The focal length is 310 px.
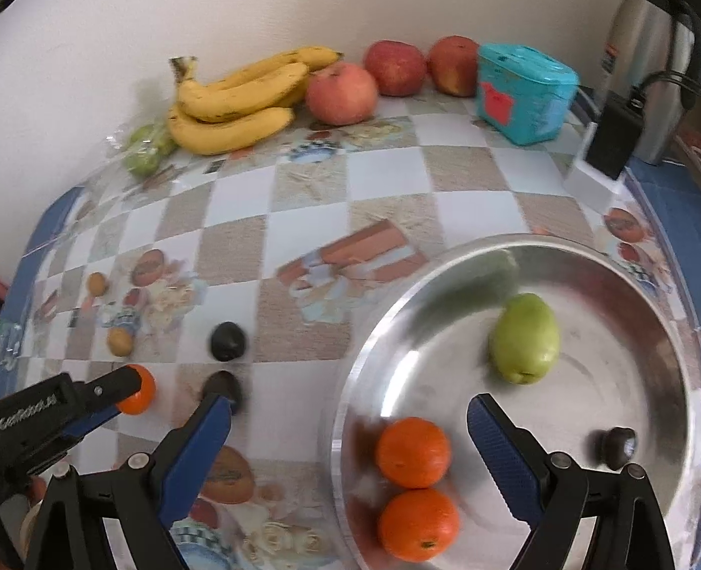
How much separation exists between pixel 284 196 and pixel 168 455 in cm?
22.0

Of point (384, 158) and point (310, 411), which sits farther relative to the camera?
point (384, 158)

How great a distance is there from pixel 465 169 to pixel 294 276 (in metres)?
0.16

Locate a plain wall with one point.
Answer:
[74,43]

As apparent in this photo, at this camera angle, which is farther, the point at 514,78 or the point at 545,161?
the point at 545,161

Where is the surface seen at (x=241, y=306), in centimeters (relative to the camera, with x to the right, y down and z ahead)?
(-7.7, 1.5, 20.7)

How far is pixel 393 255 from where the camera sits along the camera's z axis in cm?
20.3

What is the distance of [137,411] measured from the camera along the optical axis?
0.16 meters

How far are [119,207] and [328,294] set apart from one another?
332 millimetres

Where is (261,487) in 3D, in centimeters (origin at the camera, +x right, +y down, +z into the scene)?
(-5.3, 11.8, 14.7)

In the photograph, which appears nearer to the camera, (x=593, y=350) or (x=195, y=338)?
(x=593, y=350)

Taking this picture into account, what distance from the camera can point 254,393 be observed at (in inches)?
6.94

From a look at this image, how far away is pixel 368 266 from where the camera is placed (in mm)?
203

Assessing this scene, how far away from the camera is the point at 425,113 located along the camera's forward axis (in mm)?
280

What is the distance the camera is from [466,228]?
203 millimetres

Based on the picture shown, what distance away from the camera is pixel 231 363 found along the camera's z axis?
0.19 metres

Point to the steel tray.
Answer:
[662,329]

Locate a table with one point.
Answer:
[309, 208]

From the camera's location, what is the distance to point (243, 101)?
26.2 cm

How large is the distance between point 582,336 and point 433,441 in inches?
4.79
